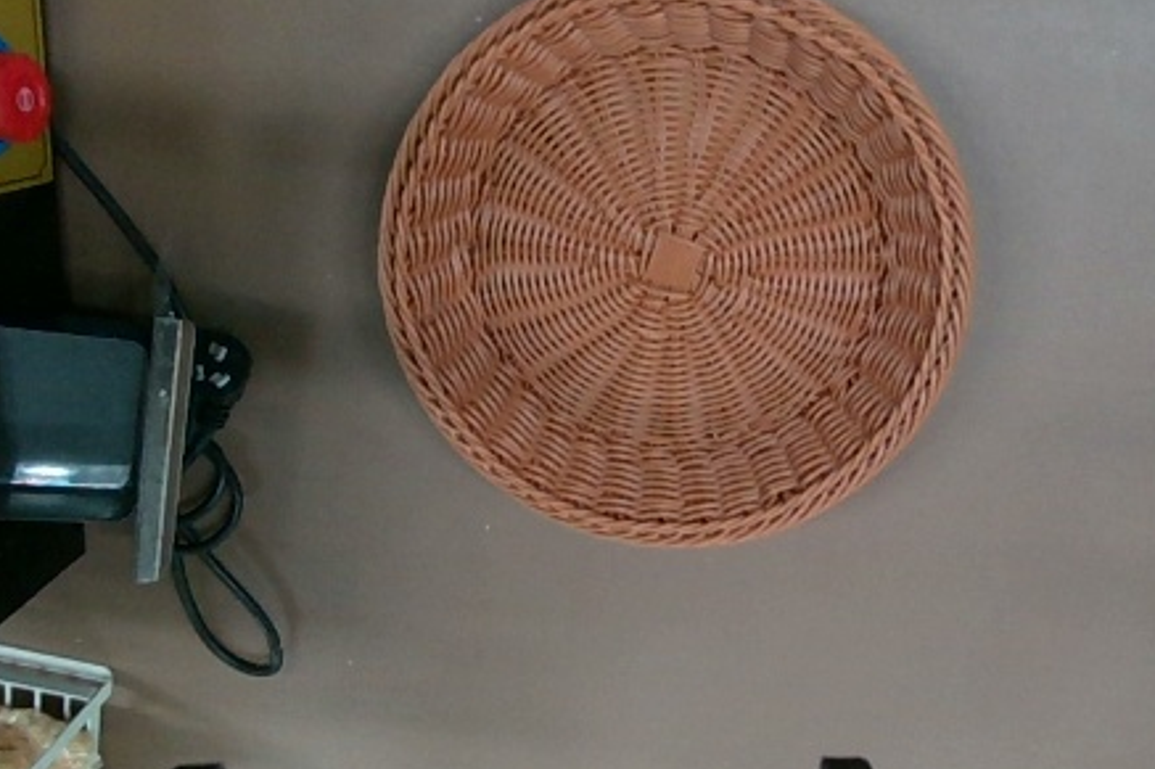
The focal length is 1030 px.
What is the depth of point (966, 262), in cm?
49.4
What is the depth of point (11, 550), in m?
0.555
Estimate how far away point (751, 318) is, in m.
0.552
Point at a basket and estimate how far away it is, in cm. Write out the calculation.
Pixel: (675, 228)
Edges: (379, 255), (971, 255)
Size in pixels = 971 − 379 = 592 px
True size ≈ 29.0 cm
Distance = focal length × true size / size in pixels = 1030 × 29.0 / 592 = 50.5 cm
